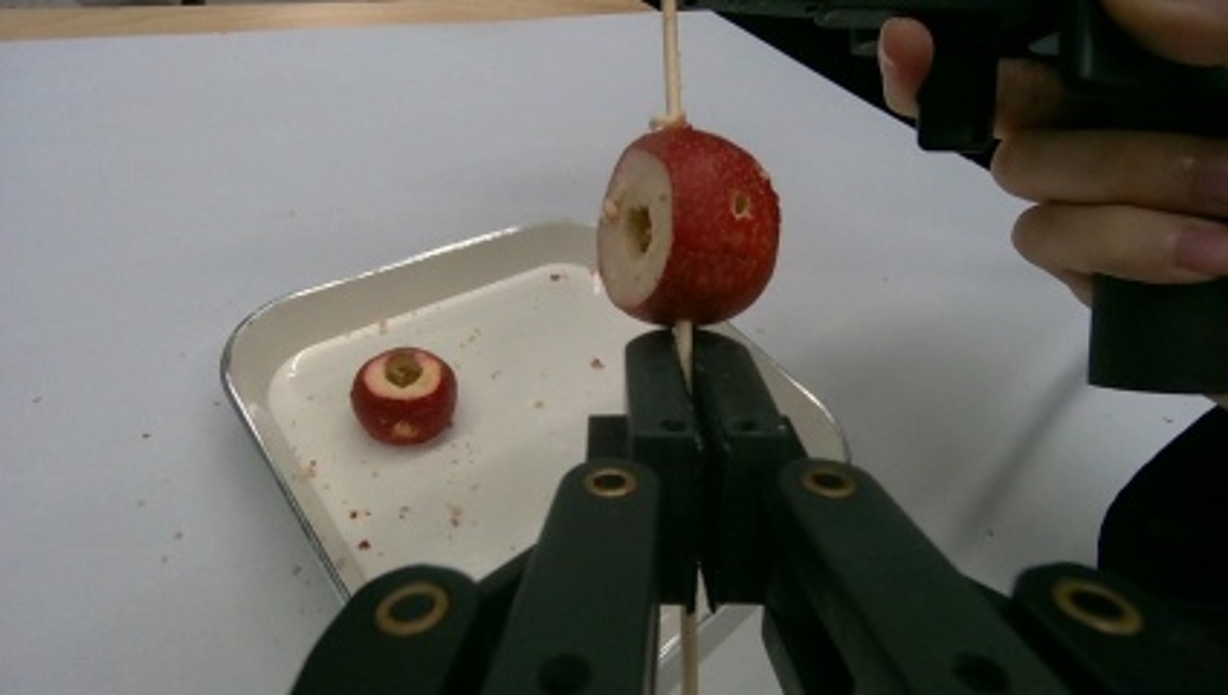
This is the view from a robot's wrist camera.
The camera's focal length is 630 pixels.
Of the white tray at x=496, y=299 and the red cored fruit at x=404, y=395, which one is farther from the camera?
white tray
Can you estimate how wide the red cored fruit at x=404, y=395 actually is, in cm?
2.8
